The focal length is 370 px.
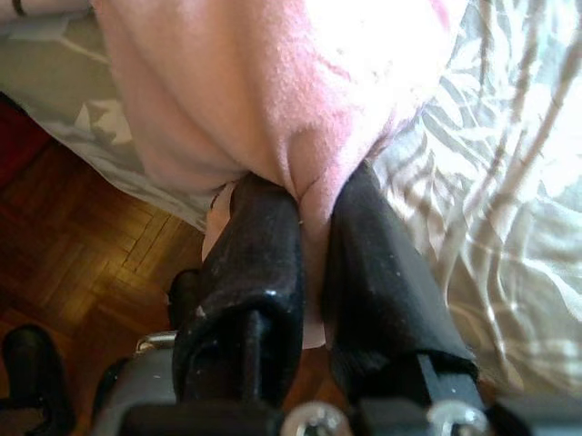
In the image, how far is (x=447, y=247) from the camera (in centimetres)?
28.9

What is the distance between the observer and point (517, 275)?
0.298 meters

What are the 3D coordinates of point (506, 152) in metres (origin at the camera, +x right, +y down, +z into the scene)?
(0.180, -0.051, 0.295)

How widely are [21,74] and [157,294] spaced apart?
0.465 metres

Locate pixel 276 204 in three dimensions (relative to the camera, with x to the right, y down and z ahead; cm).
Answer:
(-0.2, -0.2, 6.1)

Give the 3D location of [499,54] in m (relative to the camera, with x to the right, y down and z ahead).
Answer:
(0.175, -0.131, 0.296)

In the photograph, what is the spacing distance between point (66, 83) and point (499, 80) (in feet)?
1.096

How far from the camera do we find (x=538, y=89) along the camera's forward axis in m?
0.302

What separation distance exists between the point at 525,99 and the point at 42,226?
0.716 metres

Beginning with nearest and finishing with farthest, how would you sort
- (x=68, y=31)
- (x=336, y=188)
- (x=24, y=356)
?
(x=336, y=188)
(x=68, y=31)
(x=24, y=356)

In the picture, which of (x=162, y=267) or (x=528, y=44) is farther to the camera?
(x=162, y=267)

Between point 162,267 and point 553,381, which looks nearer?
point 553,381

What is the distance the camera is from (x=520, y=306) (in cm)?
30.3

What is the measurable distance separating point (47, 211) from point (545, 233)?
2.351ft

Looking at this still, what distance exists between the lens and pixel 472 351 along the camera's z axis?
13.11 inches

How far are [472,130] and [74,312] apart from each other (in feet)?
2.179

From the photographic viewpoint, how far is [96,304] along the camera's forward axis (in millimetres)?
639

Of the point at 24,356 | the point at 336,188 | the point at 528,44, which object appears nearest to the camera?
the point at 336,188

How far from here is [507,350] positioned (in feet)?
1.056

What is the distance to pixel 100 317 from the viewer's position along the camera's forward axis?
25.13 inches

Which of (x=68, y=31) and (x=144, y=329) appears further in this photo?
(x=144, y=329)

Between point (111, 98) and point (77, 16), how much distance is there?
53 millimetres

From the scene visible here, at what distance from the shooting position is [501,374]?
0.349 meters
